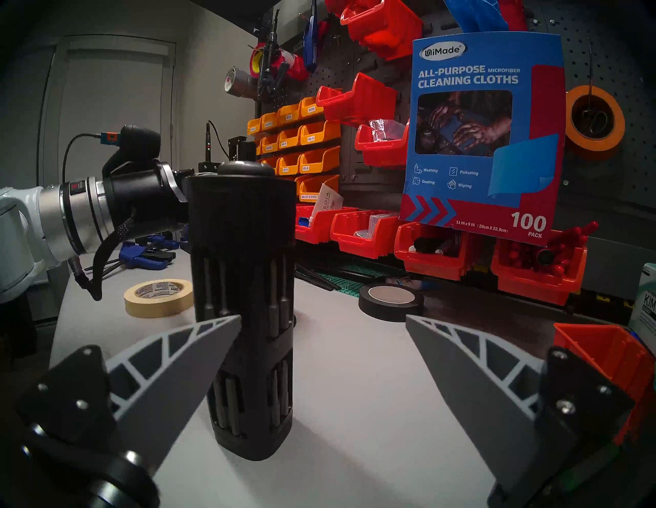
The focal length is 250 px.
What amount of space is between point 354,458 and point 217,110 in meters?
1.749

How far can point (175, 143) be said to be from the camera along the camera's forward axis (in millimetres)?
2053

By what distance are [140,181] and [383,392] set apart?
320 millimetres

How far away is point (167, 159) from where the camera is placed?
2058 mm

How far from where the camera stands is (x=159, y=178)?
0.235m

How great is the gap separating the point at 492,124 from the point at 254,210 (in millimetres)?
277

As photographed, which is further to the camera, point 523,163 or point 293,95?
point 293,95

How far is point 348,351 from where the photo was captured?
30.7 centimetres

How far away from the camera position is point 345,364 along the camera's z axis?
28.2cm

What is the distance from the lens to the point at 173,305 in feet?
1.215

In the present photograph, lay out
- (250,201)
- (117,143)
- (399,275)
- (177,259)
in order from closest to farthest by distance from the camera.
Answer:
(250,201) → (117,143) → (399,275) → (177,259)

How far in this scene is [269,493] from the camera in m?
0.137

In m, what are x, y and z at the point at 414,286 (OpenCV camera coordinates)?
(0.188, 0.070, 0.507)

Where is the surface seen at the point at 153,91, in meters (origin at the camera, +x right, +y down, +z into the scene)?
(-1.463, -1.379, 1.837)

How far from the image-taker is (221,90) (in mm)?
1352

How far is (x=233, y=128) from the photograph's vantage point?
4.239 feet

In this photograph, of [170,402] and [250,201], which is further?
[250,201]

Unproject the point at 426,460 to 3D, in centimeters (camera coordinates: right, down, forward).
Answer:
(7.8, 15.9, 16.4)

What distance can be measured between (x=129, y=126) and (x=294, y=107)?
58.9 cm

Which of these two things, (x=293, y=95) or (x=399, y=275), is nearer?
(x=399, y=275)

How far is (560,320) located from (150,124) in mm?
2731

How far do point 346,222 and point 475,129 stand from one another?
280 millimetres

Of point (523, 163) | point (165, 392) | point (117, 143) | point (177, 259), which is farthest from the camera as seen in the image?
point (177, 259)
